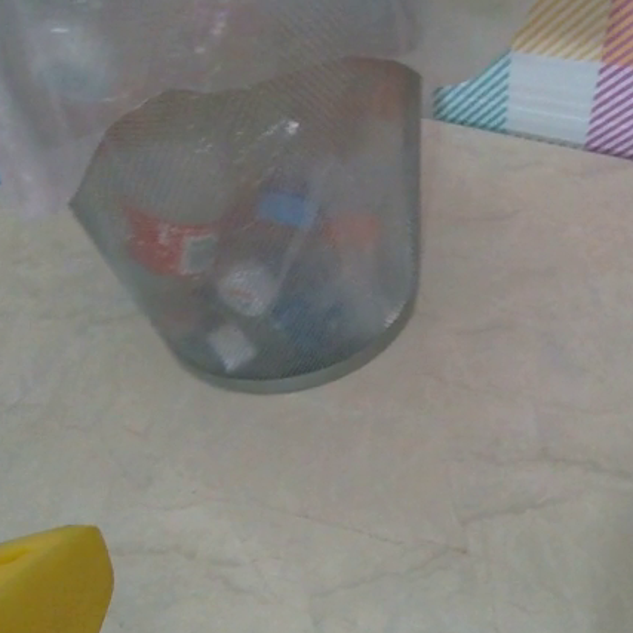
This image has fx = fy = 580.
Should you shift left or right to be lined up with the bag liner near (x=11, y=95)?
Options: right | left
Answer: left
displacement to the bin near (x=366, y=169), fingertip origin, gripper axes
Answer in m. No need to be exact.
Answer: 0.01 m left; 0.02 m up; 0.24 m forward.
Report the distance the bag liner near (x=11, y=95) lies ahead of the fingertips along the gripper's heading.
Options: 0.57 m | 0.09 m | 0.31 m | 0.17 m
Answer: 0.17 m
